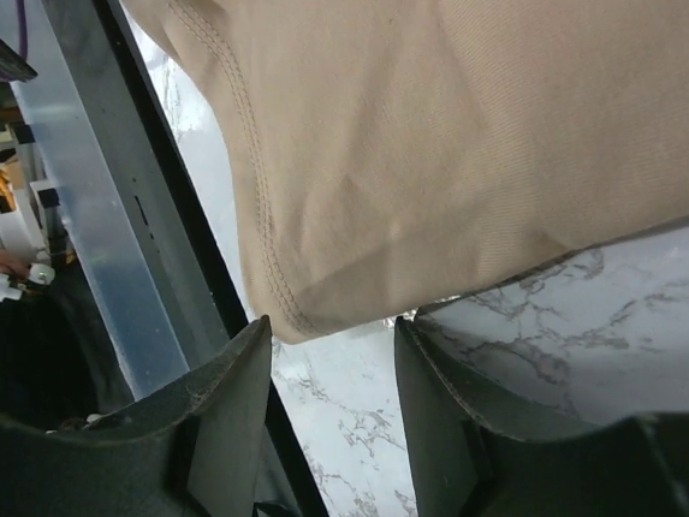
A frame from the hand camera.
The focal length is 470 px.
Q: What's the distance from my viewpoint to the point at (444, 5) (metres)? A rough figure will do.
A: 0.10m.
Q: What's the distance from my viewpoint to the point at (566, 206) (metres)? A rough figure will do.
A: 0.09m.
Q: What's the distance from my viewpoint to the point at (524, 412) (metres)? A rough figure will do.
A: 0.08m.
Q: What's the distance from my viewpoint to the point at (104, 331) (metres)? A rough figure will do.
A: 0.94m.
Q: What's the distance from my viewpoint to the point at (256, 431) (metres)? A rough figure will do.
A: 0.12m.
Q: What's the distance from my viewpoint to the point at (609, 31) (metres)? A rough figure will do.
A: 0.08m.
